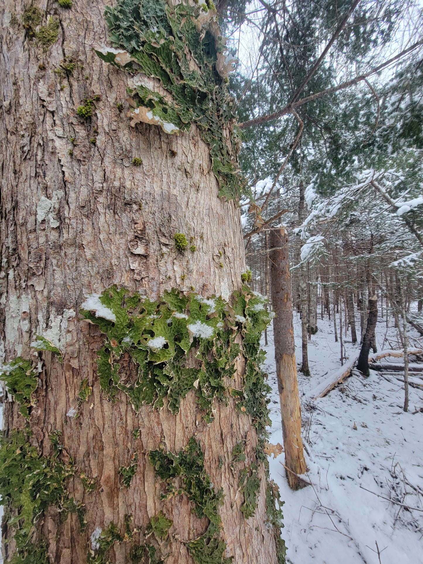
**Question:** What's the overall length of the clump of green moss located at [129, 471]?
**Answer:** Around 0.062 m.

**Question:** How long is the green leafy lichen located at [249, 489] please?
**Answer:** Around 0.120 m.

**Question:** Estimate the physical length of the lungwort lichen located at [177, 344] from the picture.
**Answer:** Around 0.350 m.

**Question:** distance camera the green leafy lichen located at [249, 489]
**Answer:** Around 0.594 m.

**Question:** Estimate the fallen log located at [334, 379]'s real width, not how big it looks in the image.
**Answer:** Around 0.160 m.

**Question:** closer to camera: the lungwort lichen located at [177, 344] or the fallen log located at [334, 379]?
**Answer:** The lungwort lichen.

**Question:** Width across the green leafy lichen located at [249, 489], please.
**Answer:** Around 0.040 m.

